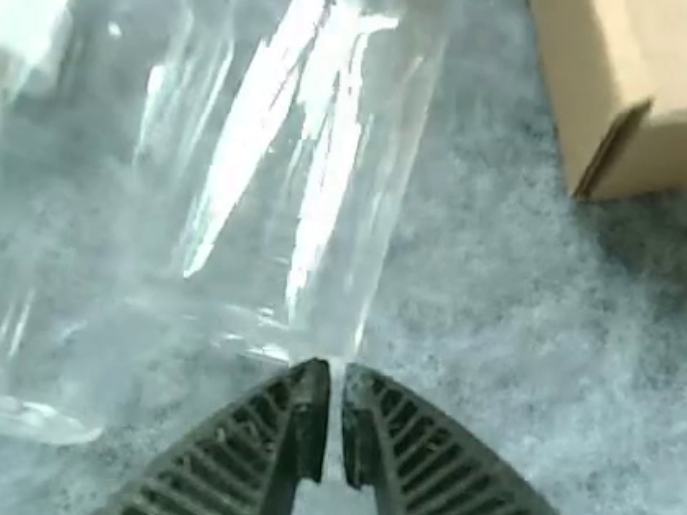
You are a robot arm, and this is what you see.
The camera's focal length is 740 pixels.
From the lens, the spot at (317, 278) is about 153mm away.
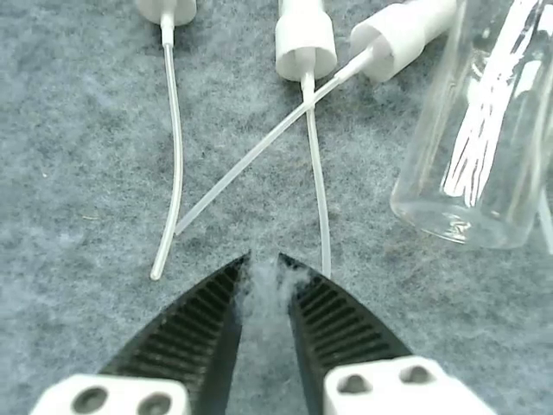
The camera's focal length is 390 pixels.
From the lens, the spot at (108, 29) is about 169mm away.
